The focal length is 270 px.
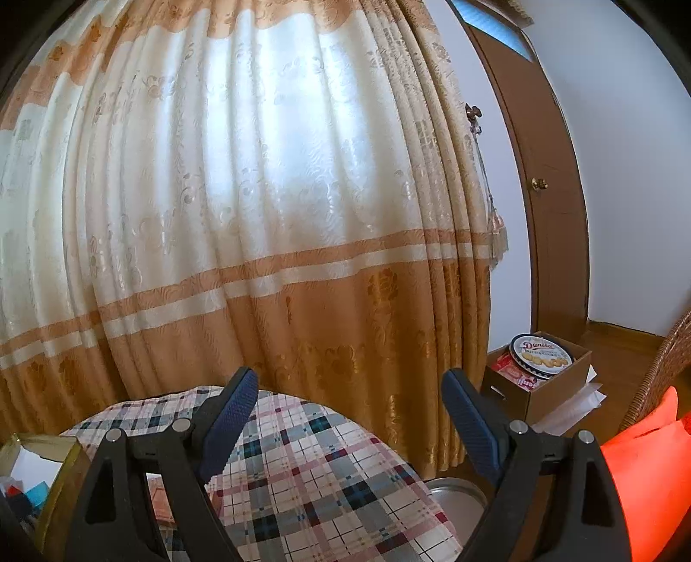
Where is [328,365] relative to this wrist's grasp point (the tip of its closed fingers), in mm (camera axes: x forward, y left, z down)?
(458, 46, 117)

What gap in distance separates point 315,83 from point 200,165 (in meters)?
0.332

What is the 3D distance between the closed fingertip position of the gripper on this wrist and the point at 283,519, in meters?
0.149

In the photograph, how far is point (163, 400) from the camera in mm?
336

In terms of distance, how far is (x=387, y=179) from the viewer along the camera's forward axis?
52.8 cm

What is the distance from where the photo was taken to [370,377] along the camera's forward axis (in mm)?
627

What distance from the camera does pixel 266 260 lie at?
44.2cm

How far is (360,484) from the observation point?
7.03 inches

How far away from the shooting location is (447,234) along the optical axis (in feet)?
1.820

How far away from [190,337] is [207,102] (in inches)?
17.90

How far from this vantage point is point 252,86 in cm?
38.6

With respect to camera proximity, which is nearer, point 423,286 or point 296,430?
point 296,430

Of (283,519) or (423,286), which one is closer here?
(283,519)

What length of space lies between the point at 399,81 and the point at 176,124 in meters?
0.493

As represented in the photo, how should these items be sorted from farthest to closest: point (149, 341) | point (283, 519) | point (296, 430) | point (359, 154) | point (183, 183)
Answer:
point (359, 154) > point (149, 341) > point (183, 183) > point (296, 430) > point (283, 519)

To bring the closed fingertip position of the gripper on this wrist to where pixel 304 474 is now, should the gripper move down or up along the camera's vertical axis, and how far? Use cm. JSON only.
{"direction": "down", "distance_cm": 12.3}

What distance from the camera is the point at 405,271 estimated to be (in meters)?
0.566

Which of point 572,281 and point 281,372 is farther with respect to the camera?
point 572,281

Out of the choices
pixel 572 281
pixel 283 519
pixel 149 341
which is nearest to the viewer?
pixel 283 519

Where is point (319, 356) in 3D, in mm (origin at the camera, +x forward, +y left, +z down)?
(580, 65, 130)

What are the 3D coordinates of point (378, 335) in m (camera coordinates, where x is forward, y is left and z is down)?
(0.631, -0.072, 0.090)

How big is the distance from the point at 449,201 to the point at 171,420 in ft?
2.265

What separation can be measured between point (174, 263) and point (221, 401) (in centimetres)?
40.8

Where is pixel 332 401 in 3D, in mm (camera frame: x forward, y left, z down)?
(604, 38, 248)

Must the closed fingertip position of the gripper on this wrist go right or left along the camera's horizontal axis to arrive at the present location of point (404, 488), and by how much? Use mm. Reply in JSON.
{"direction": "right", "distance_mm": 42}

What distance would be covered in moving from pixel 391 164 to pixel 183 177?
0.406 m

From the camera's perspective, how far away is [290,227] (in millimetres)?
520
